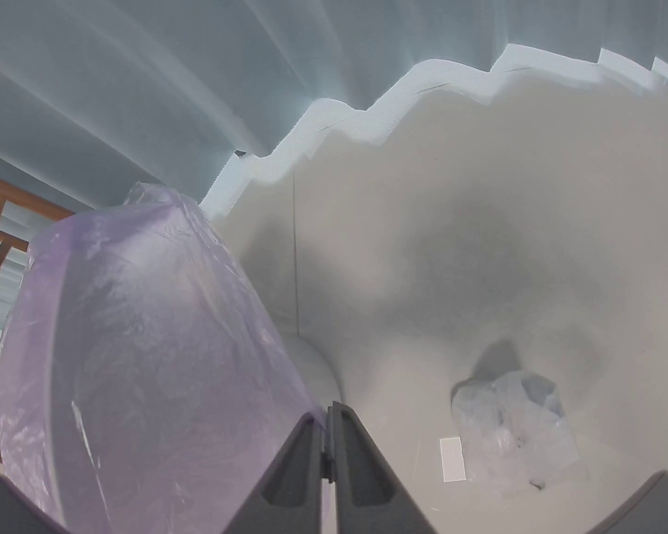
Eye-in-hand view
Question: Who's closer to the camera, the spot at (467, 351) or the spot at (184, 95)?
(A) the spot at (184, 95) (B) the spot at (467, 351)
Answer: (B)

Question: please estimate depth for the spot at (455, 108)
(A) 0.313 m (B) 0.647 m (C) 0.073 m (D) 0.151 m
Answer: (A)

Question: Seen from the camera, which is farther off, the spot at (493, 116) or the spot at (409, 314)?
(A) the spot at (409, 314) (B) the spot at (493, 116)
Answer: (B)

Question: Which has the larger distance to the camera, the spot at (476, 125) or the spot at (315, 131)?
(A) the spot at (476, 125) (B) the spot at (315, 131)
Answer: (B)

